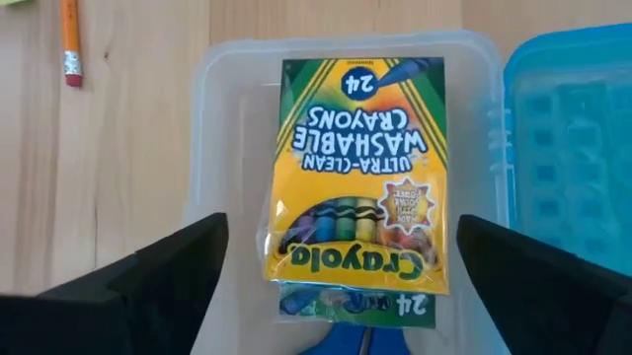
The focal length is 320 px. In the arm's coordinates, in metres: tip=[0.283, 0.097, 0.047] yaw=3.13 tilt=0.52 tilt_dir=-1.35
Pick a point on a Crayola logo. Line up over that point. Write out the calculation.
Crayola logo: pixel (365, 259)
Going straight down, the gripper lands at: (345, 231)
Offset right in the picture ≈ 0.007 m
Offset up in the picture ≈ -0.011 m
Picture right, in the arm's axes = (cos(yaw), sin(yaw)) = (cos(3.13), sin(3.13)) = (-1.000, 0.012)
Picture up, in the arm's axes = (-sin(yaw), cos(yaw)) = (-0.012, -1.000)
Move = offset right · picture right + offset up · picture up = 0.007 · (-1.000, 0.012) + (-0.011) · (-0.012, -1.000) = (-0.007, 0.011) m
Goal = tip + move = (0.283, 0.097) + (-0.007, 0.011) = (0.276, 0.108) m
Distance to move = √((-0.007)² + 0.011²) = 0.013 m
Lined up to begin with (within 0.02 m)? 0.013 < 0.02, so yes
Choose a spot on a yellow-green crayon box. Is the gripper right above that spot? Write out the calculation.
Yellow-green crayon box: pixel (356, 228)
Going straight down, the gripper lands at: (345, 231)
Offset right in the picture ≈ 0.004 m
Offset up in the picture ≈ 0.001 m
Picture right, in the arm's axes = (cos(yaw), sin(yaw)) = (cos(3.13), sin(3.13)) = (-1.000, 0.012)
Picture up, in the arm's axes = (-sin(yaw), cos(yaw)) = (-0.012, -1.000)
Move = offset right · picture right + offset up · picture up = 0.004 · (-1.000, 0.012) + 0.001 · (-0.012, -1.000) = (-0.004, -0.001) m
Goal = tip + move = (0.283, 0.097) + (-0.004, -0.001) = (0.279, 0.096) m
Distance to move = √((-0.004)² + (-0.001)²) = 0.004 m
Lined up (within 0.02 m)? 0.004 < 0.02, so yes
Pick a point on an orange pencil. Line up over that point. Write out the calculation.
Orange pencil: pixel (73, 73)
Going straight down, the gripper lands at: (345, 231)
Offset right in the picture ≈ -0.156 m
Offset up in the picture ≈ 0.089 m
Picture right, in the arm's axes = (cos(yaw), sin(yaw)) = (cos(3.13), sin(3.13)) = (-1.000, 0.012)
Picture up, in the arm's axes = (-sin(yaw), cos(yaw)) = (-0.012, -1.000)
Move = offset right · picture right + offset up · picture up = -0.156 · (-1.000, 0.012) + 0.089 · (-0.012, -1.000) = (0.155, -0.091) m
Goal = tip + move = (0.283, 0.097) + (0.155, -0.091) = (0.438, 0.006) m
Distance to move = √(0.155² + (-0.091)²) = 0.180 m
Lined up to begin with (within 0.02 m)? 0.180 ≥ 0.02, so no
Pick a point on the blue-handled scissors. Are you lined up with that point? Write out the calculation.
Blue-handled scissors: pixel (350, 339)
Going straight down, the gripper lands at: (345, 231)
Offset right in the picture ≈ 0.000 m
Offset up in the picture ≈ -0.053 m
Picture right, in the arm's axes = (cos(yaw), sin(yaw)) = (cos(3.13), sin(3.13)) = (-1.000, 0.012)
Picture up, in the arm's axes = (-sin(yaw), cos(yaw)) = (-0.012, -1.000)
Move = offset right · picture right + offset up · picture up = 0.000 · (-1.000, 0.012) + (-0.053) · (-0.012, -1.000) = (0.001, 0.053) m
Goal = tip + move = (0.283, 0.097) + (0.001, 0.053) = (0.284, 0.150) m
Distance to move = √(0.001² + 0.053²) = 0.053 m
Lined up (within 0.02 m)? 0.053 ≥ 0.02, so no
